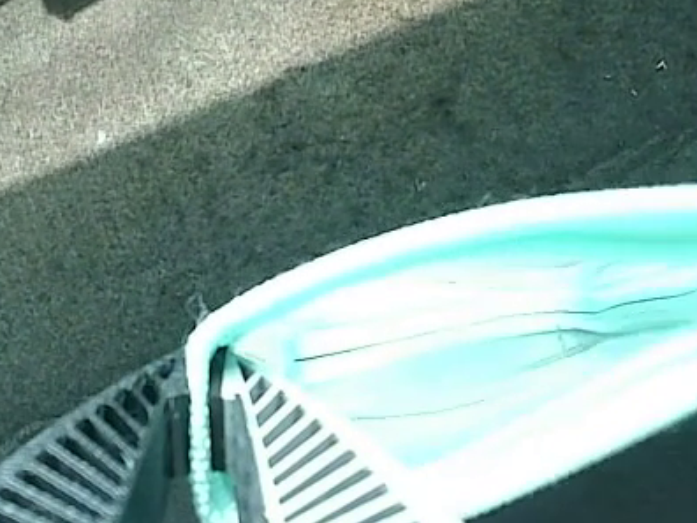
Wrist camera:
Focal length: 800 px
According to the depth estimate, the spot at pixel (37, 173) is 27.5 cm from the camera.
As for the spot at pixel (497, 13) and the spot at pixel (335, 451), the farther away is the spot at pixel (497, 13).
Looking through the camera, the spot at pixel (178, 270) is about 28.1 cm away.
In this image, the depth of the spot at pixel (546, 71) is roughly 28.3 cm.
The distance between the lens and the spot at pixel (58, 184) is 27.6 cm.
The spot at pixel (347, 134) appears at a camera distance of 28.0 cm.
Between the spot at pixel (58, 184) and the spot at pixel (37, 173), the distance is 0.8 cm.
